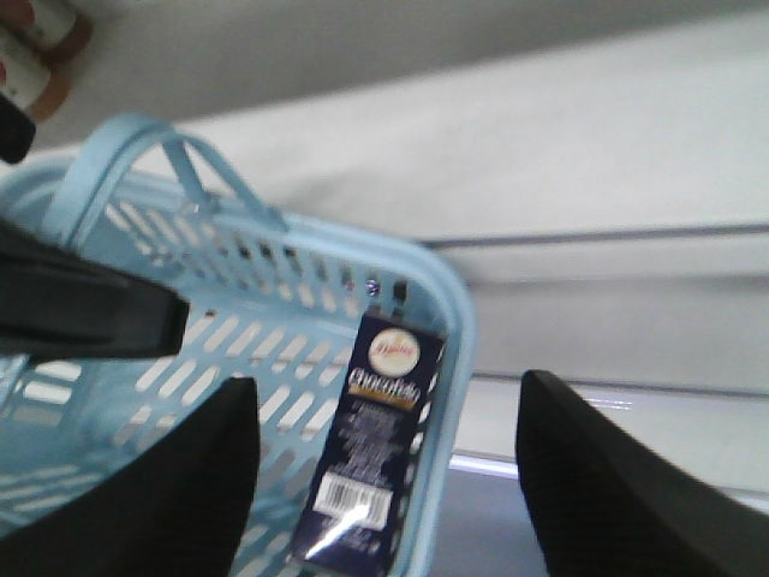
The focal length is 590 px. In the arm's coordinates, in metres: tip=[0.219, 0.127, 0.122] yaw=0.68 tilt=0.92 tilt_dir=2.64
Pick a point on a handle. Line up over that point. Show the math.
Handle: at (108, 155)
Going straight down, the gripper lands at: (549, 495)
Gap right in the image ≈ -0.102 m
Gap up in the image ≈ 0.097 m
Image right, in the arm's axes = (cos(yaw), sin(yaw)) = (cos(0.68), sin(0.68)) = (0.778, 0.629)
Image up, in the arm's axes = (-sin(yaw), cos(yaw)) = (-0.629, 0.778)
Move = gap right · image right + gap up · image up = -0.102 · (0.778, 0.629) + 0.097 · (-0.629, 0.778) = (-0.140, 0.011) m
New position = tip + move = (0.219, 0.127) + (-0.140, 0.011) = (0.079, 0.138) m
Distance to move = √((-0.140)² + 0.011²) = 0.140 m
Already lined up (within 0.02 m)? 0.140 ≥ 0.02, so no
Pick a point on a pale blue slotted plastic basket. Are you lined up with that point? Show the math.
Pale blue slotted plastic basket: at (279, 285)
Going straight down, the gripper lands at: (549, 495)
Gap right in the image ≈ -0.170 m
Gap up in the image ≈ 0.141 m
Image right, in the arm's axes = (cos(yaw), sin(yaw)) = (cos(0.68), sin(0.68)) = (0.778, 0.629)
Image up, in the arm's axes = (-sin(yaw), cos(yaw)) = (-0.629, 0.778)
Move = gap right · image right + gap up · image up = -0.170 · (0.778, 0.629) + 0.141 · (-0.629, 0.778) = (-0.221, 0.003) m
New position = tip + move = (0.219, 0.127) + (-0.221, 0.003) = (-0.002, 0.130) m
Distance to move = √((-0.221)² + 0.003²) = 0.221 m
Lined up (within 0.02 m)? 0.221 ≥ 0.02, so no
